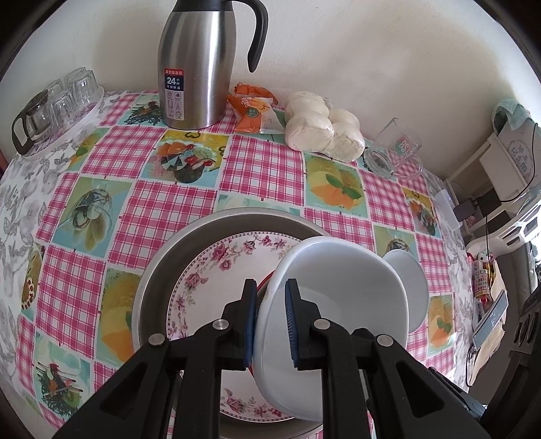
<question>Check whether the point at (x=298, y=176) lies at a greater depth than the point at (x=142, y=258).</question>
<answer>Yes.</answer>
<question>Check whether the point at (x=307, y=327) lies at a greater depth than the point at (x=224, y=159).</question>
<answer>No.</answer>
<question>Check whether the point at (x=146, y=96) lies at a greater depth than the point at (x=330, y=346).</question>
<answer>Yes.</answer>
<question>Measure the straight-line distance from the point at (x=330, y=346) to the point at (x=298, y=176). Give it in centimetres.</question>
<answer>28.4 centimetres.</answer>
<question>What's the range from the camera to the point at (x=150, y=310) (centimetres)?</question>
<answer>14.0 centimetres.</answer>
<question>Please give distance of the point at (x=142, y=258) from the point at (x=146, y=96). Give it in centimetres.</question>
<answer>37.2 centimetres.</answer>
